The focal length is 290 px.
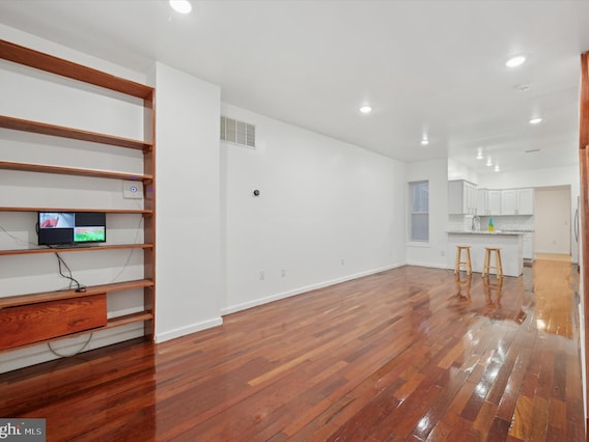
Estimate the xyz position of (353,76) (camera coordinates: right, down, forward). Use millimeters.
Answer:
(684, -1672, 3293)

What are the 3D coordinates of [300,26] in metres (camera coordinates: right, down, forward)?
(0.05, -1.68, 2.48)

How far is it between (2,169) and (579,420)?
184 inches

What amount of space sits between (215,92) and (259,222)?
1.87 metres

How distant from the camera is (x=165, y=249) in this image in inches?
123

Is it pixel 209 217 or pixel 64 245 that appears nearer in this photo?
pixel 64 245

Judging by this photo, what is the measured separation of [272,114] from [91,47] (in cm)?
231

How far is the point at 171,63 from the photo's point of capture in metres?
3.12

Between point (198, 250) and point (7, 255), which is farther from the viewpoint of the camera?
point (198, 250)

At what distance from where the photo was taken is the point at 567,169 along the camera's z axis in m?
8.15

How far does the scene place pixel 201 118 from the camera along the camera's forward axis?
3433 millimetres

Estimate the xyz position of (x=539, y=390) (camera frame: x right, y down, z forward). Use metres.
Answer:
(1.82, 1.26, 2.06)

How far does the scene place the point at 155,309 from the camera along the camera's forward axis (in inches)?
120

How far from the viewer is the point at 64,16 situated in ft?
7.93

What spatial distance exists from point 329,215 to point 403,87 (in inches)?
106

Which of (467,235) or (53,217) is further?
(467,235)

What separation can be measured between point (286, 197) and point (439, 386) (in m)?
3.38

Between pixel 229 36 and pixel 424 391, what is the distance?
3374 mm

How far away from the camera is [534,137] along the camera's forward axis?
5538mm

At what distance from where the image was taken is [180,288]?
3.24 m

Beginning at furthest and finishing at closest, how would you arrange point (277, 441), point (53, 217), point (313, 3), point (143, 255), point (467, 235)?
point (467, 235) → point (143, 255) → point (53, 217) → point (313, 3) → point (277, 441)

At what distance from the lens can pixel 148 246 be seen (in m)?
3.00

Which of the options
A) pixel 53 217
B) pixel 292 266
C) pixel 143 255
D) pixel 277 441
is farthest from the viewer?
pixel 292 266
